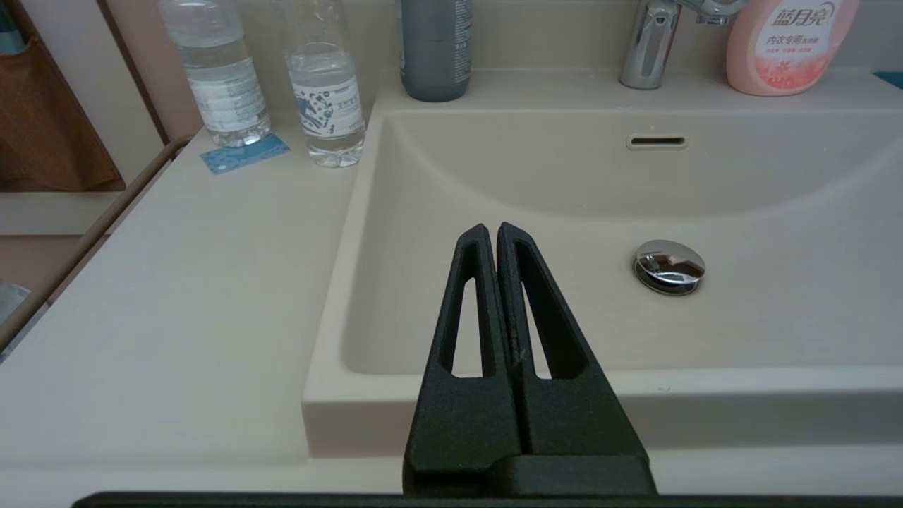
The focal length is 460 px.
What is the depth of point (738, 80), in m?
0.491
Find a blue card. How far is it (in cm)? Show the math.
Pixel: (223, 159)
Endpoints: (207, 165), (282, 142)
Apparent size = sqrt((282 - 207)^2 + (165 - 142)^2) = 78 px
Physical size ≈ 8.0 cm
Distance from the camera = focal length * physical size / apparent size = 460 * 8.0 / 78 = 47.2 cm
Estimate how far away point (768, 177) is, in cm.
49.6
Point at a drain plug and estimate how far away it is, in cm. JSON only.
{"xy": [669, 267], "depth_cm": 44.8}
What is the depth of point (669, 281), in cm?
43.7
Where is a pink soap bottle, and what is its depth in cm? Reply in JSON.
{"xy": [788, 32], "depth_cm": 44.7}
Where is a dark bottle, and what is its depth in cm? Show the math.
Pixel: (431, 25)
Endpoints: (401, 51), (470, 51)
Apparent size = 470 - 401 = 69 px
Physical size ≈ 6.9 cm
Distance from the camera = focal length * physical size / apparent size = 460 * 6.9 / 69 = 46.0 cm
